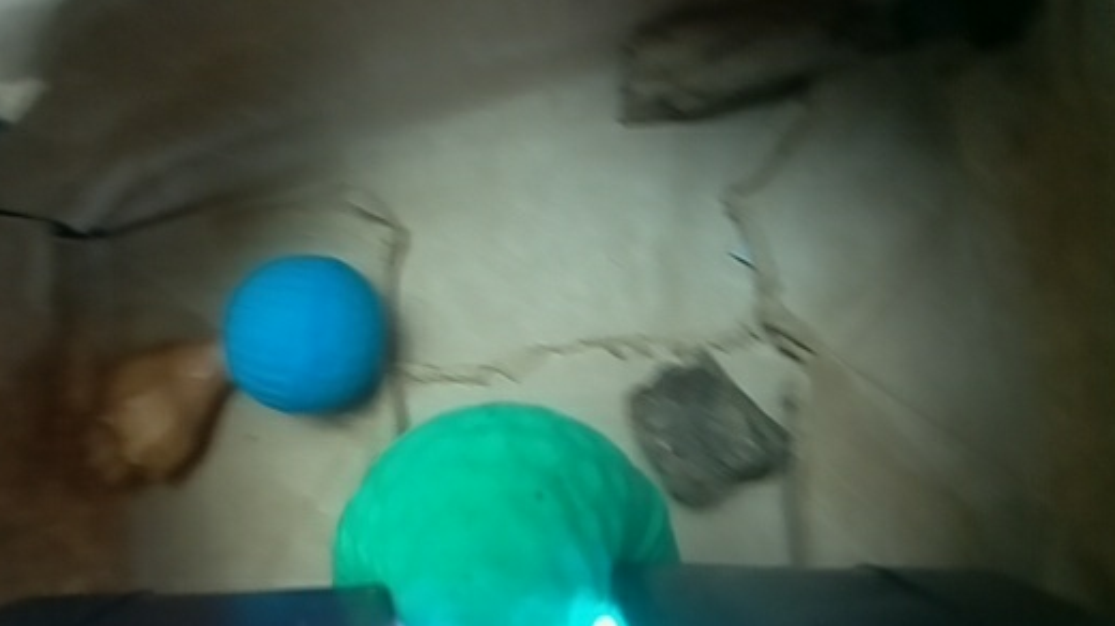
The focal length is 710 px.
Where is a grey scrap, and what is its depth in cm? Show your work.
Location: (706, 438)
Edges: (675, 365), (736, 483)
Size in the image = √((736 - 675)² + (483 - 365)²) = 133 px
Actual size ≈ 3.3 cm
Depth = focal length × actual size / size in the image = 710 × 3.3 / 133 = 17.6 cm
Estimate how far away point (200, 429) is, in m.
0.201
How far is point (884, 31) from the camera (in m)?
0.167
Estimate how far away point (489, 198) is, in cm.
19.9
